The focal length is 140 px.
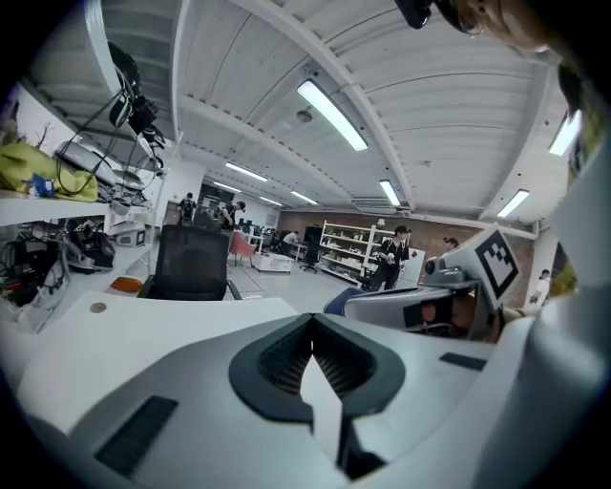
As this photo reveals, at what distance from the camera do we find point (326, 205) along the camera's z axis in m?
5.235

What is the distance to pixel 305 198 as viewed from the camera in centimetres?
490.6

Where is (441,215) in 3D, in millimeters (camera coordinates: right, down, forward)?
(3783, -788, 3248)

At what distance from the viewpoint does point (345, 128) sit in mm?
1507

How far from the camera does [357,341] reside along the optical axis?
0.211ft

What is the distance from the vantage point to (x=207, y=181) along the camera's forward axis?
4.583m

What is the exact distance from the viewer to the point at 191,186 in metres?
4.089

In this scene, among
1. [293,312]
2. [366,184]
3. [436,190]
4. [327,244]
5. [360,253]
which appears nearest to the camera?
[293,312]

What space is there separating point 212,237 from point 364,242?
13.969 ft

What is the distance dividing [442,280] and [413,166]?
10.346ft

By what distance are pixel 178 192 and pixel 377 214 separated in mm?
6876

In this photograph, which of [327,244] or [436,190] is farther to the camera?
[327,244]

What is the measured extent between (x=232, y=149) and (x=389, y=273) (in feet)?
15.374

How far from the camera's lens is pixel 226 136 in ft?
8.387

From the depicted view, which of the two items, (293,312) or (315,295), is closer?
(293,312)

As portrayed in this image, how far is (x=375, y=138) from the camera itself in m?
1.889

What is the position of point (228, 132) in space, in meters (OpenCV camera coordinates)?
(-1.740, -2.384, 2.414)
